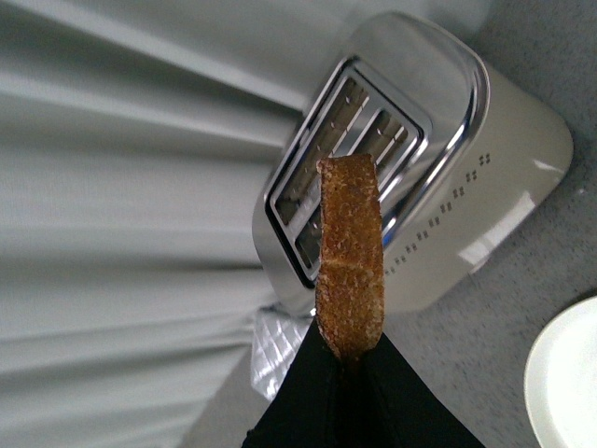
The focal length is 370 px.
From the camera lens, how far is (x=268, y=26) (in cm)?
36.6

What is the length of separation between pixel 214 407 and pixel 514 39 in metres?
0.844

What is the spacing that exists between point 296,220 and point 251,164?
0.132 m

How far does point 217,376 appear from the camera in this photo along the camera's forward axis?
0.751 metres

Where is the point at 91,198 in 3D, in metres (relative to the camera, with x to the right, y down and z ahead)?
(-0.201, -0.029, 0.357)

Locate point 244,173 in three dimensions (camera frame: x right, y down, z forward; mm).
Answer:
(-62, -64, 428)

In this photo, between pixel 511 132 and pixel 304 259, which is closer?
pixel 511 132

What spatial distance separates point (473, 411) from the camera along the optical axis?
374 mm

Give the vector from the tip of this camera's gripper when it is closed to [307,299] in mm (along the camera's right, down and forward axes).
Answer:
(-1, 36, 210)

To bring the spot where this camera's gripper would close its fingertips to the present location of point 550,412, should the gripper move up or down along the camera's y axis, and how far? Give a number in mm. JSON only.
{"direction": "down", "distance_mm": 135}

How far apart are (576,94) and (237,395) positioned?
718 millimetres

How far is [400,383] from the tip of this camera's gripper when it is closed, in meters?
0.034

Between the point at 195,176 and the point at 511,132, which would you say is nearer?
the point at 511,132

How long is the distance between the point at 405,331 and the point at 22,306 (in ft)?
1.477

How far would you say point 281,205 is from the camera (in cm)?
35.2

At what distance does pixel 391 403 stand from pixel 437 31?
0.240 m

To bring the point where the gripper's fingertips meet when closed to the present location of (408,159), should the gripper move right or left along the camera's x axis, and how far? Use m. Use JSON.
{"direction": "right", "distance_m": 0.063}

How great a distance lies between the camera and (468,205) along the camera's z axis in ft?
0.871

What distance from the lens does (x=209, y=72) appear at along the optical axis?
1.116 feet

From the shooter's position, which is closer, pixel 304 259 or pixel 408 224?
pixel 408 224

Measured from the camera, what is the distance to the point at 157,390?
680 millimetres

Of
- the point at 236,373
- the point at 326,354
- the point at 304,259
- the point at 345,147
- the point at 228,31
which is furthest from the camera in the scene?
the point at 236,373

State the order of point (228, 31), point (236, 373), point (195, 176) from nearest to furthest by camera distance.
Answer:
point (228, 31)
point (195, 176)
point (236, 373)

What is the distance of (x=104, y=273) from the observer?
1.538 ft

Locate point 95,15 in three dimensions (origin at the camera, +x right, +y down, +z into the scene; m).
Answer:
(-0.150, -0.157, 0.271)

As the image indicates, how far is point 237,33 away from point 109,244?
11.51 inches

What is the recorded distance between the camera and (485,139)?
0.734 feet
